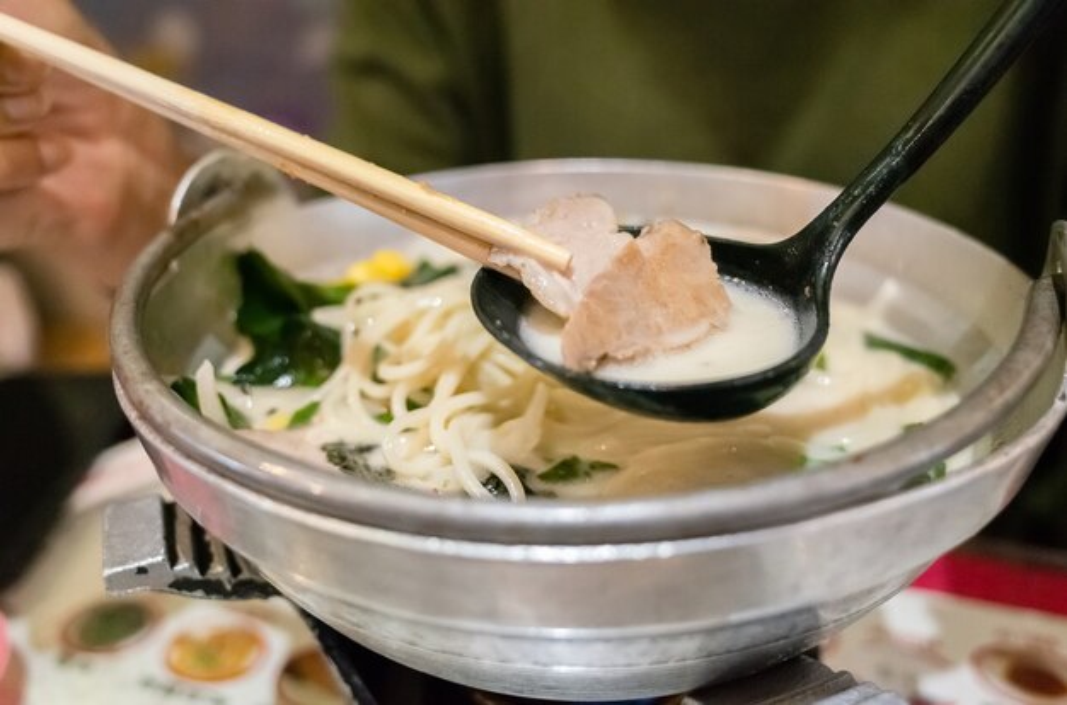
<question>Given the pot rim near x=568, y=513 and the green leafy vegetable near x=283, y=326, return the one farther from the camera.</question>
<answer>the green leafy vegetable</answer>
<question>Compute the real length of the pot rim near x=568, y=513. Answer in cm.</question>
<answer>about 16.7 centimeters</answer>
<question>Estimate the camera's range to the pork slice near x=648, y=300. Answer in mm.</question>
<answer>about 366 millimeters</answer>
